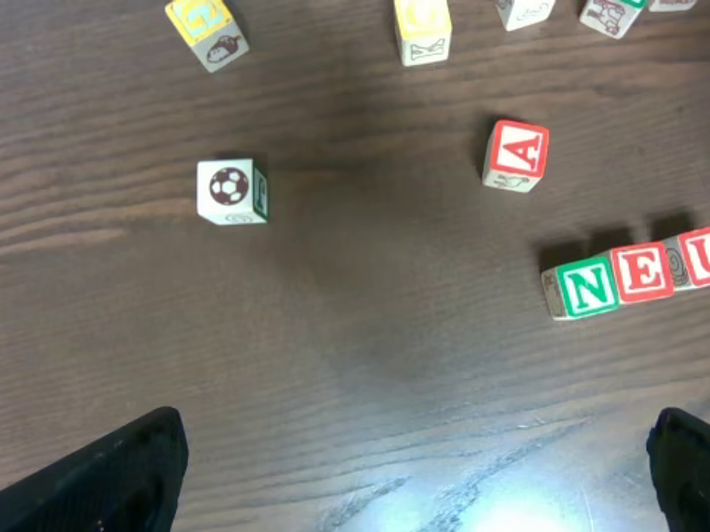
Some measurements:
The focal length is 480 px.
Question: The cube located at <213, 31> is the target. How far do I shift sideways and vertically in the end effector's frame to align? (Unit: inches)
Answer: Left 4.4 in / up 2.9 in

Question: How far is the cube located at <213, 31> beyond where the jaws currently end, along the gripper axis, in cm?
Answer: ~22.9 cm

